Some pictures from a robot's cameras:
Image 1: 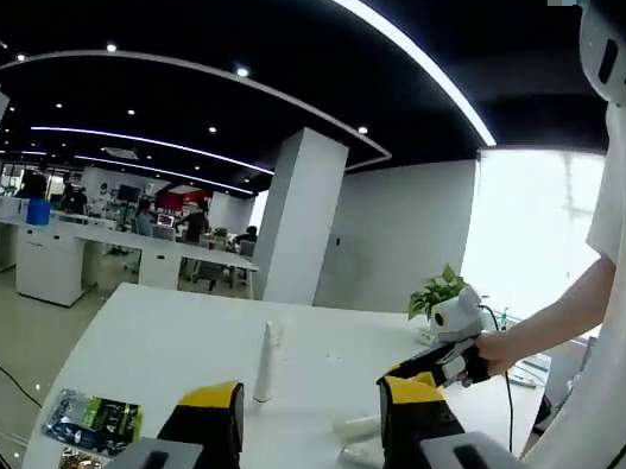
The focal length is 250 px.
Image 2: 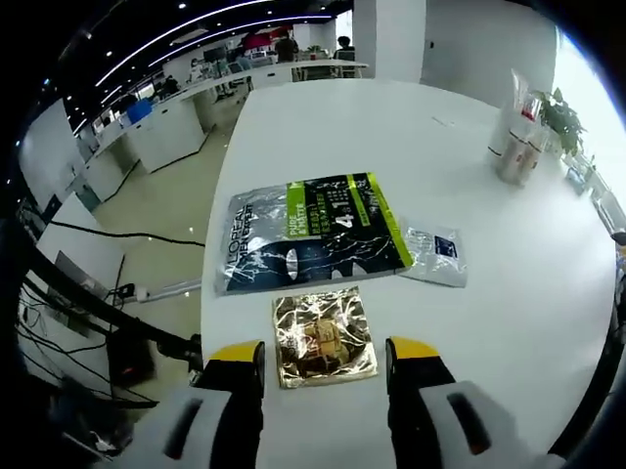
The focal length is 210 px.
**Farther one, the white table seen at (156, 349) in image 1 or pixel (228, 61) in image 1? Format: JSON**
{"value": "pixel (228, 61) in image 1"}

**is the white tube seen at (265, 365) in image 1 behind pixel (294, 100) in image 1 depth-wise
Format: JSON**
{"value": false}

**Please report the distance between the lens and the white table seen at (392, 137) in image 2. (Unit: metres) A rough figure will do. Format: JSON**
{"value_m": 0.3}

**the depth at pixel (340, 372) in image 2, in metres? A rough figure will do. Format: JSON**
{"value_m": 0.1}

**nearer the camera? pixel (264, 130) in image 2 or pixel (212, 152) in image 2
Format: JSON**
{"value": "pixel (264, 130) in image 2"}

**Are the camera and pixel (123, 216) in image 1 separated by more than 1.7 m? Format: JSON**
{"value": true}

